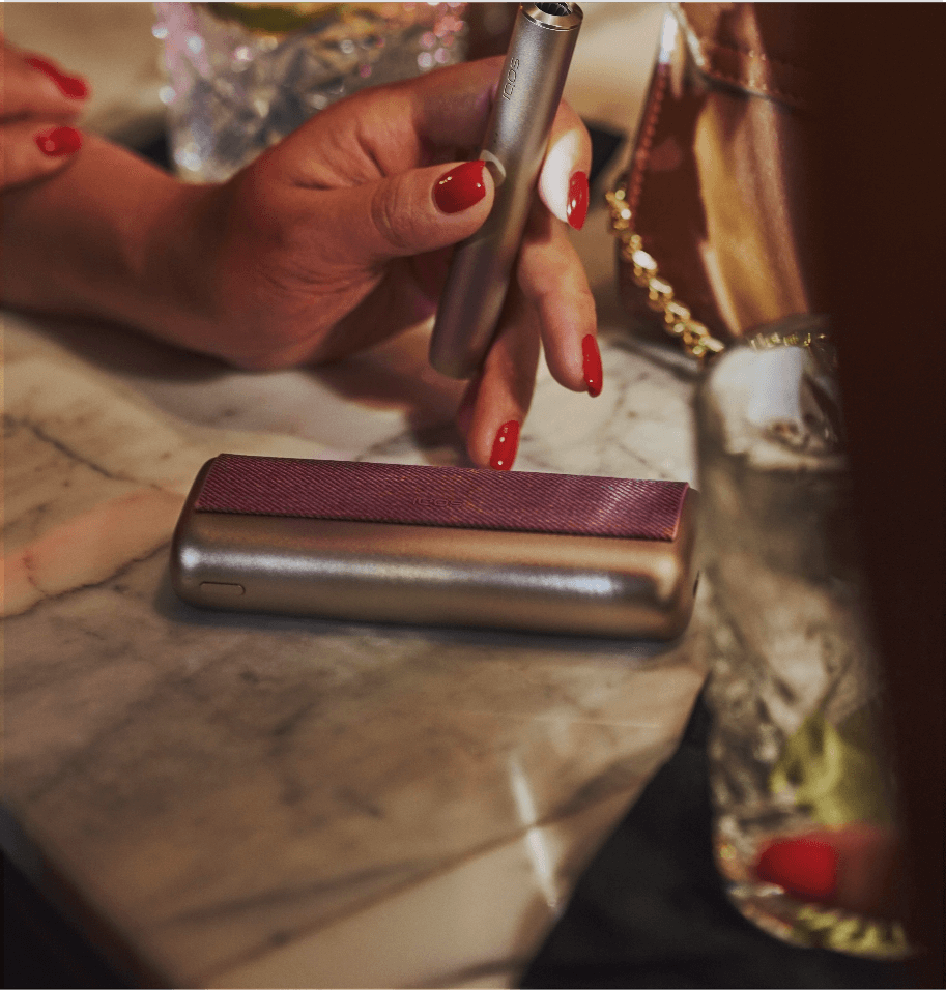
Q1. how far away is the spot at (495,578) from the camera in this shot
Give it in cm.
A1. approximately 34.4cm

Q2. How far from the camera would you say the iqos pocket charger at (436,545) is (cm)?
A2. approximately 34.8cm

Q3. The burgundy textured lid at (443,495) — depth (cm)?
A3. approximately 35.9cm

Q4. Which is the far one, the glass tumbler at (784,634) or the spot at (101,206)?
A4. the spot at (101,206)

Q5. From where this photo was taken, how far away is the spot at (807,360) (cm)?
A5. approximately 32.5cm

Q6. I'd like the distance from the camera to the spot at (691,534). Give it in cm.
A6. approximately 34.8cm

